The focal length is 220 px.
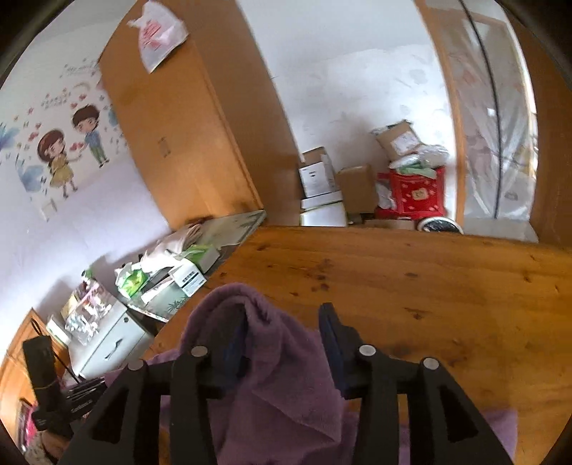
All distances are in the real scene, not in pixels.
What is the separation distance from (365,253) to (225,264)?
0.28 metres

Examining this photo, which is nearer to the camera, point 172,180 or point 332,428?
point 332,428

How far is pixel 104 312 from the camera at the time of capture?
73.5cm

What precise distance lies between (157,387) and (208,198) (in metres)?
1.09

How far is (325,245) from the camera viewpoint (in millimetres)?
397

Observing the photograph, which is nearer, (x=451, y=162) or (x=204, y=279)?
(x=204, y=279)

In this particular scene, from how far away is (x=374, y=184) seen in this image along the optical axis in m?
1.06

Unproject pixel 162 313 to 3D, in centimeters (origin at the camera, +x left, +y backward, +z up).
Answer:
(37.7, -60.4, -19.4)

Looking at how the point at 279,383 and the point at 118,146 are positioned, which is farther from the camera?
the point at 118,146

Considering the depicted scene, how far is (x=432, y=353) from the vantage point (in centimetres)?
17.9

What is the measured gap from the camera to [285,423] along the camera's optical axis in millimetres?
139

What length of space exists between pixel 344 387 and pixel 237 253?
1.440 ft

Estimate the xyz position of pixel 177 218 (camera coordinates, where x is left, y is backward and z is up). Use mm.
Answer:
(687, -1314, 217)

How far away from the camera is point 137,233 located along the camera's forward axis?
124.4cm

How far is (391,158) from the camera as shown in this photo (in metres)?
0.92

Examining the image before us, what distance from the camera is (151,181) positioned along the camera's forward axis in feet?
3.89

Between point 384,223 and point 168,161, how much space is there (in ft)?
3.90

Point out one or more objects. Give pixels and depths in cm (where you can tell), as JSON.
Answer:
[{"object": "garment", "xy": [271, 365]}, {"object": "red crate", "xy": [417, 194], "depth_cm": 87.6}, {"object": "table", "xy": [411, 286], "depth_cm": 26.0}, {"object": "wooden wardrobe", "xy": [185, 136], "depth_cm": 84.5}]
